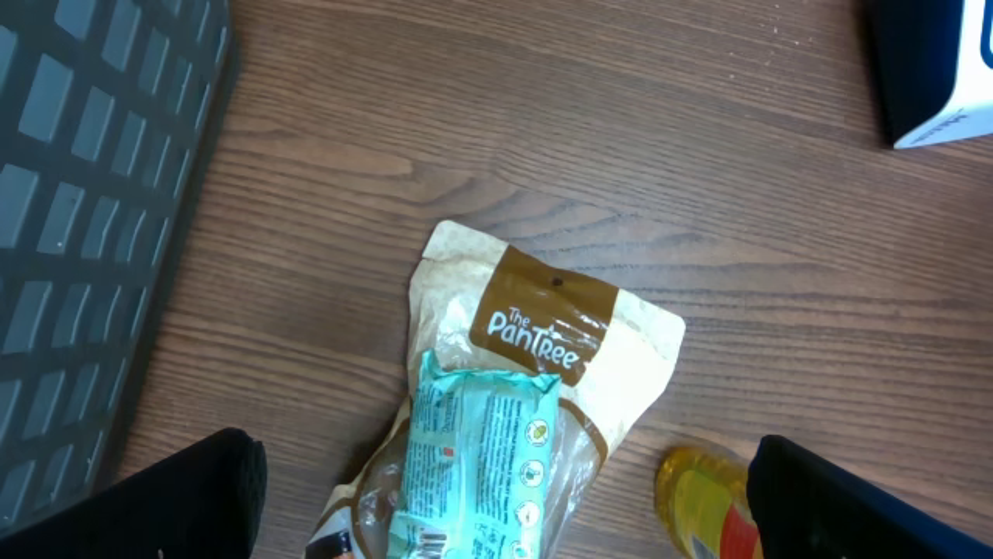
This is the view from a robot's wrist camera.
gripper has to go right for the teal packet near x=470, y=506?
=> no
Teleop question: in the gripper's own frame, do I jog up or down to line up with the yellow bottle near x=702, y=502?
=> down
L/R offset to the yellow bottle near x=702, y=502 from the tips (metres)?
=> right 0.103 m
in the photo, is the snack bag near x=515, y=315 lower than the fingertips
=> no
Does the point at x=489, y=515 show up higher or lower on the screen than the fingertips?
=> lower
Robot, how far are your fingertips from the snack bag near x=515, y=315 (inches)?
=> 6.9 in
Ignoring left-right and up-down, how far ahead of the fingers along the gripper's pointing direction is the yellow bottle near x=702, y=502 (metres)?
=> 0.108 m
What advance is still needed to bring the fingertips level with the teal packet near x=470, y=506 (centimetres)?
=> 10.1 cm
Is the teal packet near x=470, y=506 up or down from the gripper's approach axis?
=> down
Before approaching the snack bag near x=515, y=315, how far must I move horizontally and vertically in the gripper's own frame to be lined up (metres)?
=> right 0.010 m, down 0.064 m
